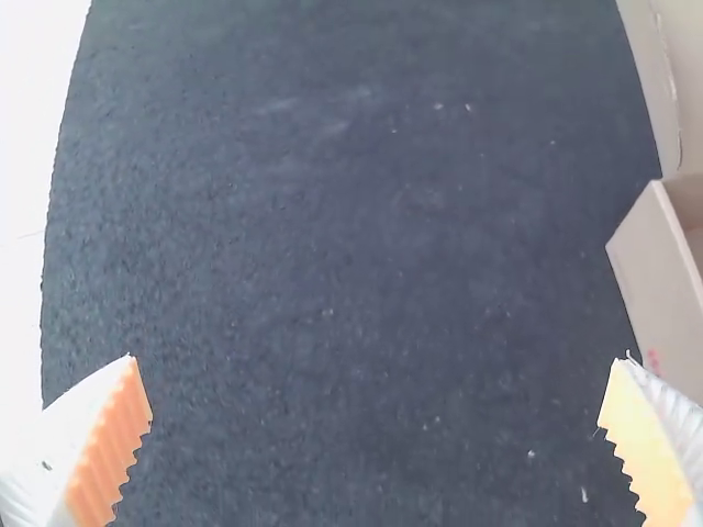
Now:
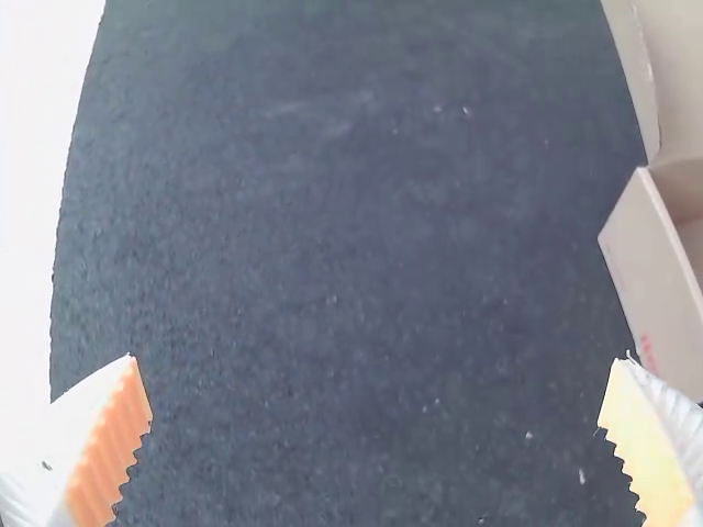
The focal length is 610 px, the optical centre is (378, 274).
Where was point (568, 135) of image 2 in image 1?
[575, 135]
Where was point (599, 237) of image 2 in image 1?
[607, 246]
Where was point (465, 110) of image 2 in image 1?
[468, 108]
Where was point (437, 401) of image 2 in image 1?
[438, 419]
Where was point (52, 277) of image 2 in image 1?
[40, 285]
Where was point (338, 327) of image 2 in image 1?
[335, 341]
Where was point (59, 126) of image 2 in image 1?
[46, 125]
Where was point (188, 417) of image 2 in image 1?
[182, 434]
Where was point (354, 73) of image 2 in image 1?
[351, 67]
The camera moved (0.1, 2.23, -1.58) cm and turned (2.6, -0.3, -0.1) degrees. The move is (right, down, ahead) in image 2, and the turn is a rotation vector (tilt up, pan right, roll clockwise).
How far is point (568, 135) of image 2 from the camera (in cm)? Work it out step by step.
Same point in image 1: (575, 135)
Lens distortion: too large to triangulate
Depth ≈ 40.3 cm
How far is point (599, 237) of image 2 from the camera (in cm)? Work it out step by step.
Same point in image 1: (607, 246)
Lens distortion: too large to triangulate
Depth ≈ 36.6 cm
